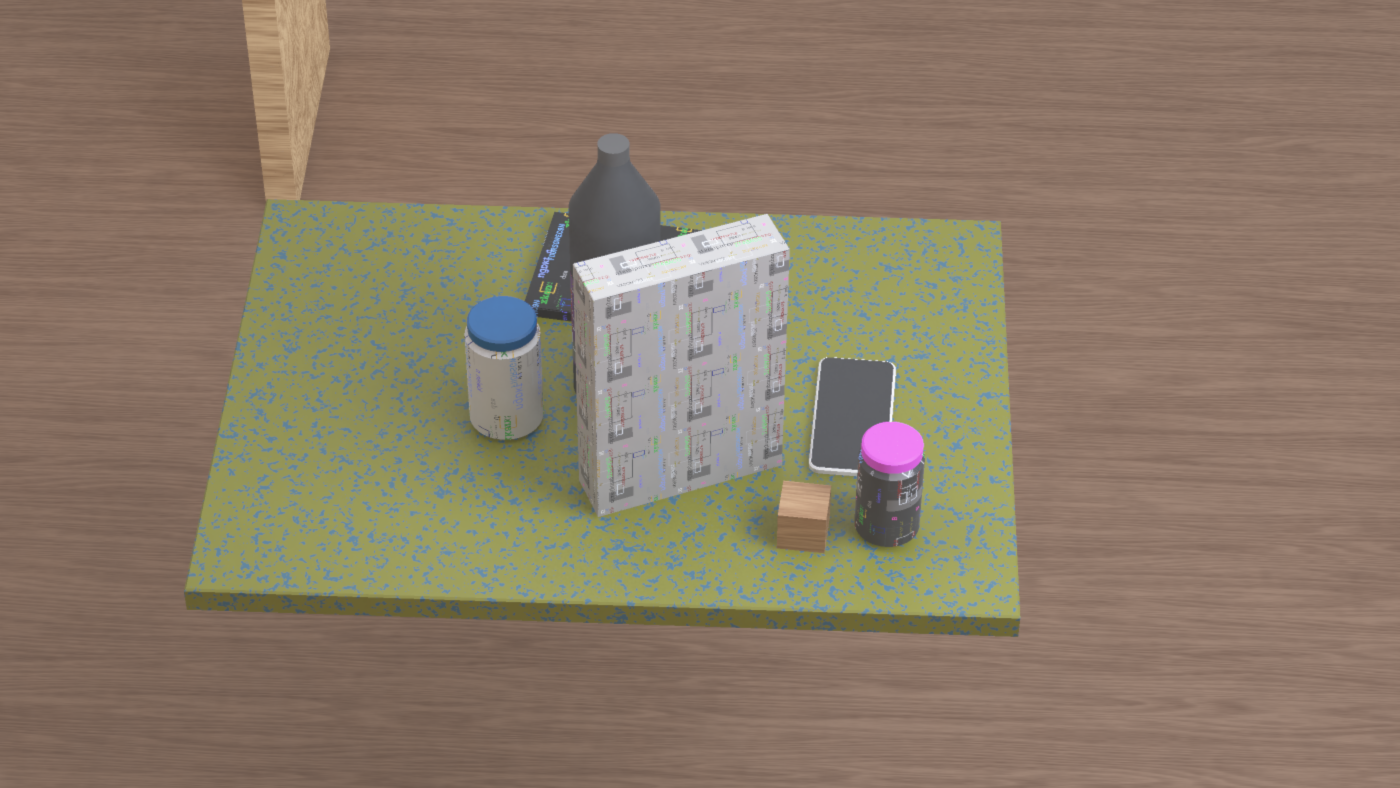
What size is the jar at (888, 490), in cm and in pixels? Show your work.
Actual span ≈ 12.3 cm
Opposite edges: (885, 546), (893, 422)
Span in the image = sqrt((893 - 885)^2 + (546 - 422)^2) = 124 px
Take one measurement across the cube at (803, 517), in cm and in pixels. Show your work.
Actual span ≈ 6.5 cm
Opposite edges: (800, 550), (807, 483)
Span in the image = sqrt((807 - 800)^2 + (550 - 483)^2) = 67 px
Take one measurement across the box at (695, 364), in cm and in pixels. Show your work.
Actual span ≈ 20.3 cm
Opposite edges: (576, 368), (785, 362)
Span in the image = sqrt((785 - 576)^2 + (368 - 362)^2) = 209 px
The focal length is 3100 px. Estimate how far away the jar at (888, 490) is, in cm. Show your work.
Depth = focal length * actual span / span in the image = 3100 * 12.3 / 124 = 307.5 cm
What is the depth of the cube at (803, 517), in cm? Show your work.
Depth = focal length * actual span / span in the image = 3100 * 6.5 / 67 = 300.7 cm
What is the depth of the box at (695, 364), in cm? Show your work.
Depth = focal length * actual span / span in the image = 3100 * 20.3 / 209 = 301.1 cm
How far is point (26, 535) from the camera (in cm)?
395.3
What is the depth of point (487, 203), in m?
4.425
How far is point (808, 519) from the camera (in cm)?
291.8
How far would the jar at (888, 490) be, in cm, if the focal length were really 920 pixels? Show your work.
Depth = focal length * actual span / span in the image = 920 * 12.3 / 124 = 91.3 cm
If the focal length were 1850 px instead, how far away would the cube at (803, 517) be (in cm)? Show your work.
Depth = focal length * actual span / span in the image = 1850 * 6.5 / 67 = 179.5 cm
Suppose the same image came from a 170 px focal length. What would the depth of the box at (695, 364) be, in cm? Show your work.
Depth = focal length * actual span / span in the image = 170 * 20.3 / 209 = 16.5 cm
